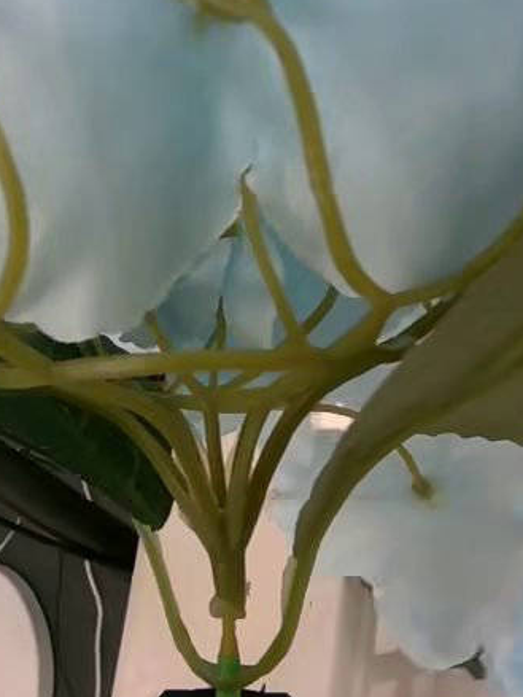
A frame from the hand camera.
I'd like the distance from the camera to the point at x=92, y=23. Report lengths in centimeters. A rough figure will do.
Its depth is about 7 centimeters.
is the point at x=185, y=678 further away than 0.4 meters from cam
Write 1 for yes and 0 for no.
0
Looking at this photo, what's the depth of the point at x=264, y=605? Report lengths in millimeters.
Looks like 325 millimeters.
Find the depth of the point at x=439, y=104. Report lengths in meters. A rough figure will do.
0.07 meters from the camera.
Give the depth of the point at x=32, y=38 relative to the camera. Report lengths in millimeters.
About 66 millimeters.
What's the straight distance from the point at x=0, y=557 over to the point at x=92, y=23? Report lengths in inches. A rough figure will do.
It comes to 21 inches.
